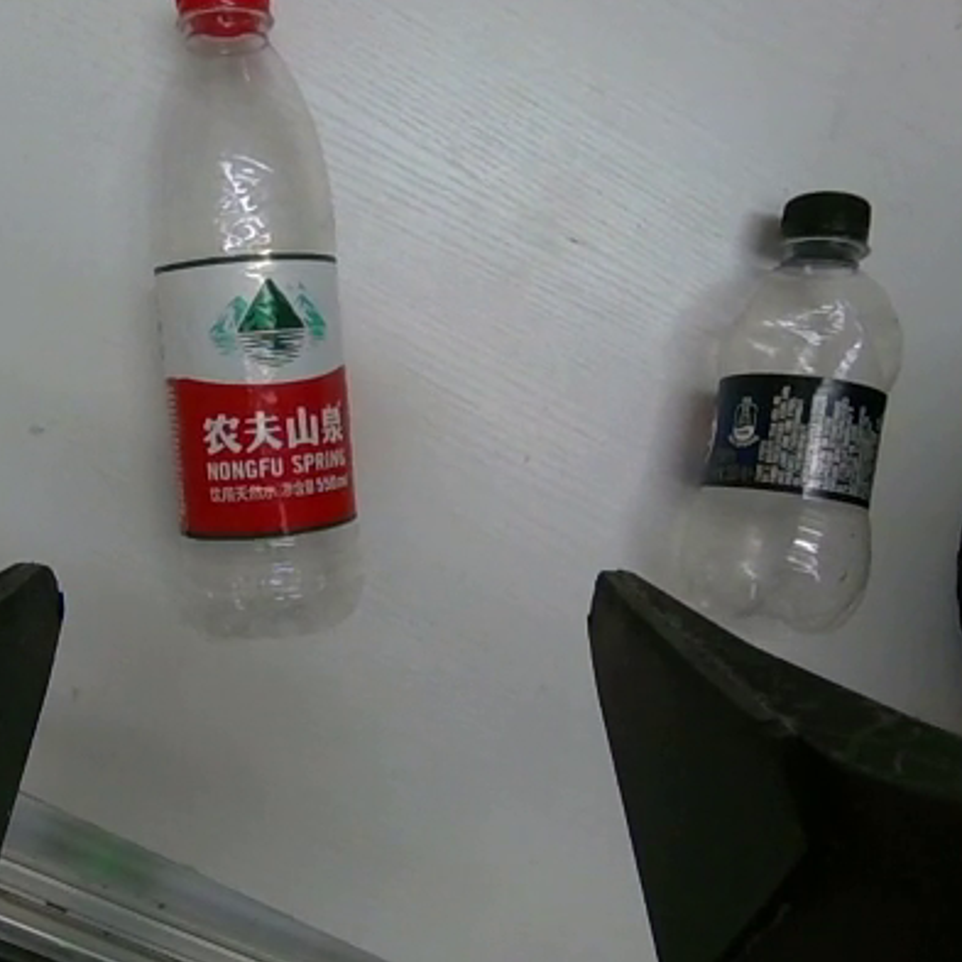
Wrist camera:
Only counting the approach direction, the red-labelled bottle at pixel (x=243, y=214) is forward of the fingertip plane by 17.7 cm.
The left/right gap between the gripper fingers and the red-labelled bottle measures 3.1 cm to the left.
